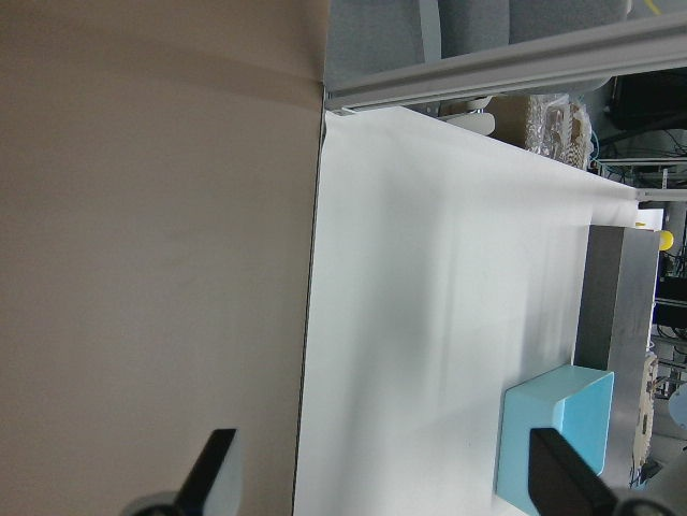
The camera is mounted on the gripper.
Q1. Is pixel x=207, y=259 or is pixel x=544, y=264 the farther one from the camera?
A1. Pixel x=544, y=264.

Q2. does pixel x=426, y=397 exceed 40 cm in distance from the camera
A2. Yes.

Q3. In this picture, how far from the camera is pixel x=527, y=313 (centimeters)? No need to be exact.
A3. 102 cm.

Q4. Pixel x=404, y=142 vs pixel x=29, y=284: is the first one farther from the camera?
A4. Yes.

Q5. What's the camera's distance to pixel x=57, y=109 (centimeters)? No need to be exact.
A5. 40 cm.

